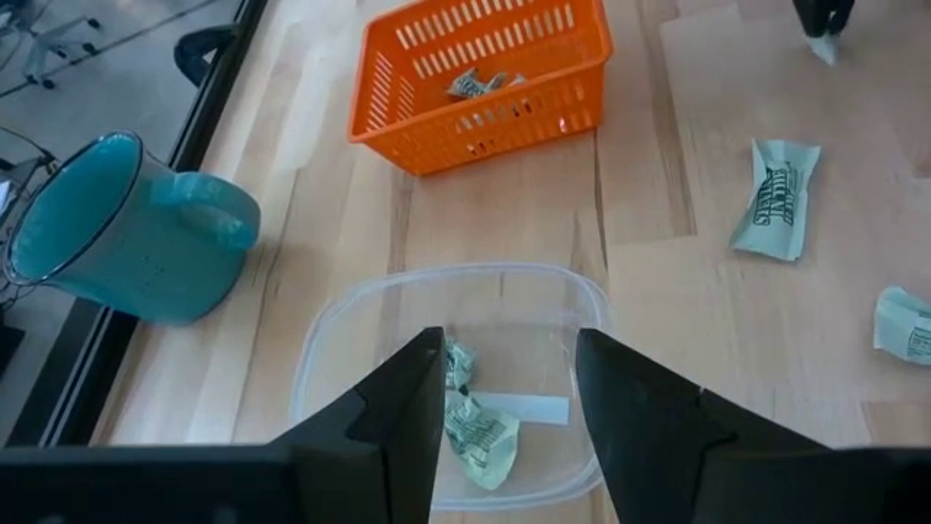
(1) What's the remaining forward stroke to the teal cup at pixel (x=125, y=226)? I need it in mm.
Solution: 165 millimeters in the pointing direction.
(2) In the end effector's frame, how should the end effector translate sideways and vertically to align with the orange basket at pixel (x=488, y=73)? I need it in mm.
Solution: Go 2 millimeters right and 71 millimeters up.
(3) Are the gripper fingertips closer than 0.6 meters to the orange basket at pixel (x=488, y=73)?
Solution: yes
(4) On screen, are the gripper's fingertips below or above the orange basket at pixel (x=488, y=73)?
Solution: The gripper's fingertips appear below the orange basket at pixel (x=488, y=73) in the shot.
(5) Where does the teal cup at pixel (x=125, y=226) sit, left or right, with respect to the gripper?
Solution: The teal cup at pixel (x=125, y=226)? left.
